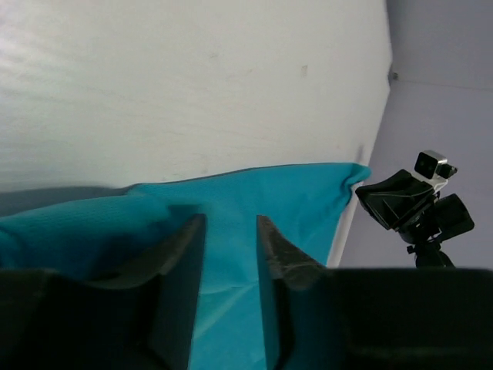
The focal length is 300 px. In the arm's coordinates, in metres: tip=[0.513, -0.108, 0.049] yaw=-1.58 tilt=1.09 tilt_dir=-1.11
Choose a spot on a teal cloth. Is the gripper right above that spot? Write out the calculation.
Teal cloth: at (79, 238)
Going straight down, the gripper lands at: (191, 209)
Offset right in the picture ≈ -0.062 m
Offset up in the picture ≈ 0.021 m (as if seen from straight overhead; perspective puts the point's pixel below the landing spot)
Picture right, in the arm's axes = (cos(yaw), sin(yaw)) = (cos(-1.58), sin(-1.58)) = (-0.009, -1.000)
Picture up, in the arm's axes = (-sin(yaw), cos(yaw)) = (1.000, -0.009)
Move = offset right * picture right + offset up * picture up = -0.062 * (-0.009, -1.000) + 0.021 * (1.000, -0.009) = (0.022, 0.062) m
New position = tip + move = (0.513, -0.108) + (0.022, 0.062) = (0.535, -0.046) m
Length of the move = sqrt(0.022^2 + 0.062^2) = 0.066 m
Lined up (within 0.02 m)? 0.066 >= 0.02, so no
